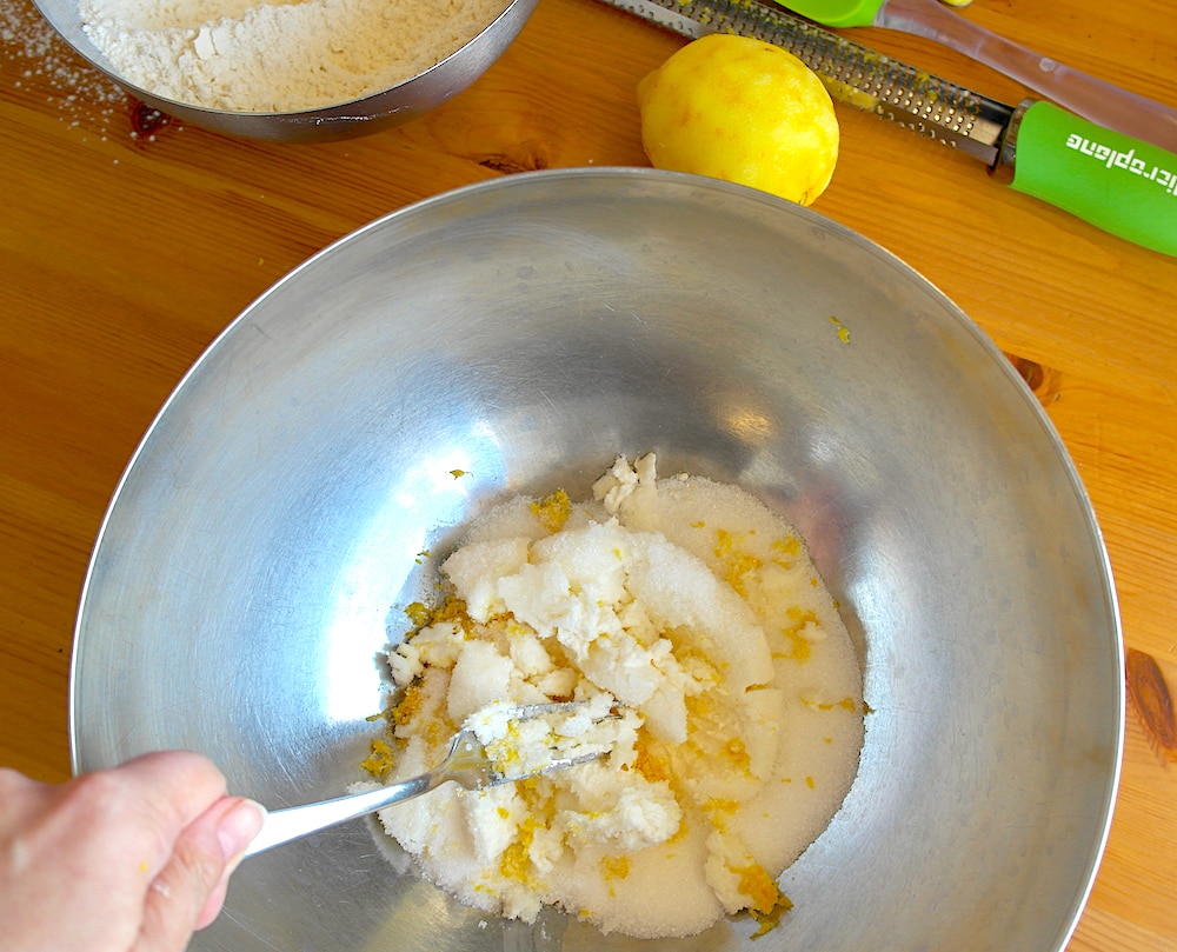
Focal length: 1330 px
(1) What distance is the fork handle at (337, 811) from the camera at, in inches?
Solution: about 15.3 in
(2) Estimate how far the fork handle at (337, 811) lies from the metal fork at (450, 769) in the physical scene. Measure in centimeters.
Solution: about 6.0 cm
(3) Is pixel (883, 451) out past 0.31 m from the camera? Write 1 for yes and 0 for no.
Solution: 1
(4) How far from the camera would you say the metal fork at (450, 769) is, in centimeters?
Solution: about 44.3 cm
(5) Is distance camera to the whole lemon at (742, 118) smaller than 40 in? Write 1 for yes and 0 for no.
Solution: 1
